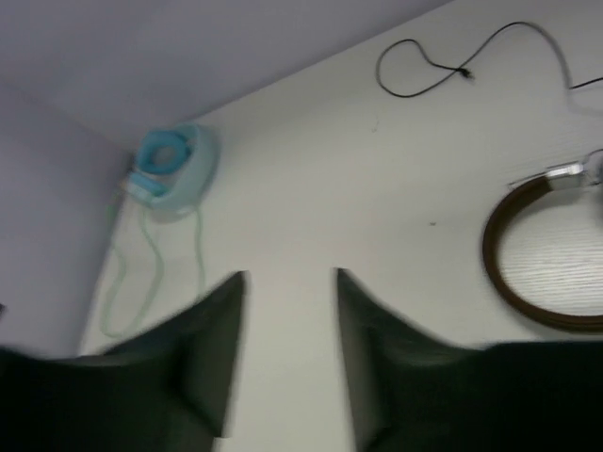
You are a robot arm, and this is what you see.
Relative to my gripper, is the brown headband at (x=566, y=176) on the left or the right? right
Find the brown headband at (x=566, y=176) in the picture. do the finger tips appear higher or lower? lower
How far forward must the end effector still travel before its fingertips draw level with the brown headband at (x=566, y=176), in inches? about 7.4 in
